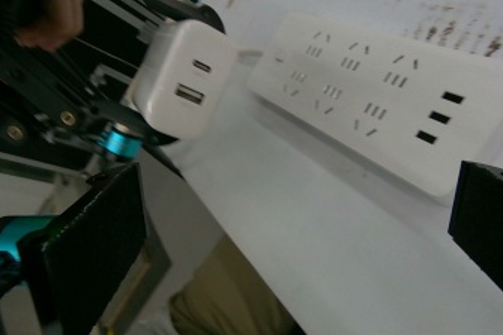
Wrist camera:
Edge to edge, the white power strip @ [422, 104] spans 8.5 centimeters.
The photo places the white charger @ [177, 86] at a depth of 13.0 centimeters.
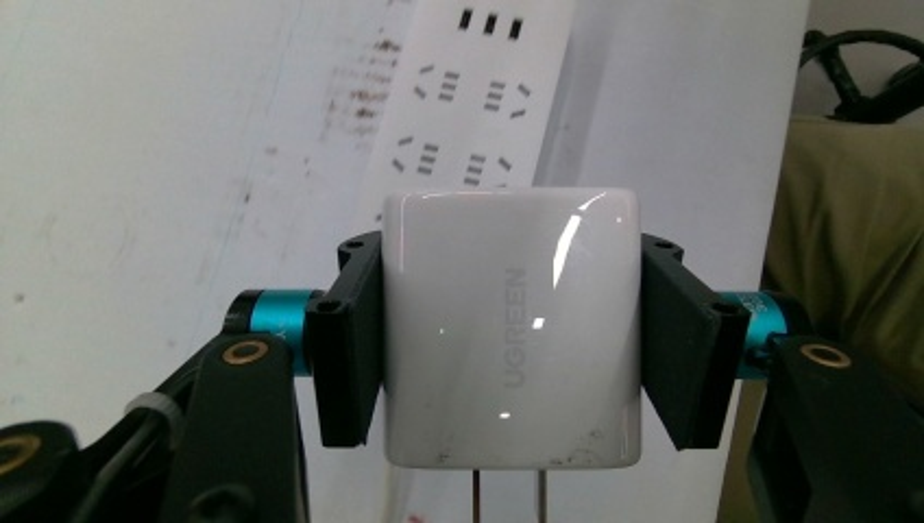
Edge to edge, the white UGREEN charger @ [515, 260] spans 4.7 centimeters.
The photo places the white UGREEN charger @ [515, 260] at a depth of 8.5 centimeters.
